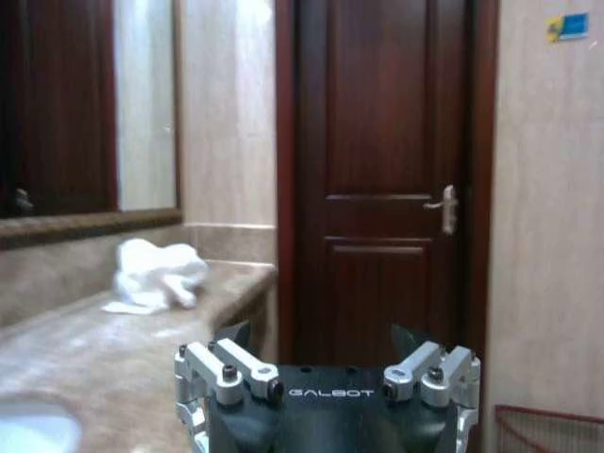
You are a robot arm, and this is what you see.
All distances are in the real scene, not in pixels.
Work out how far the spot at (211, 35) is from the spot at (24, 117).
1.07 metres
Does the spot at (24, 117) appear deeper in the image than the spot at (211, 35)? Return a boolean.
true
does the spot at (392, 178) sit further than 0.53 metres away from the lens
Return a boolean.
true
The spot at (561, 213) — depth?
1.08 metres
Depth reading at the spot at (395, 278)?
1.29 metres
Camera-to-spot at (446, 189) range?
1.23 metres
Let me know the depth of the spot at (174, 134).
1.17 metres
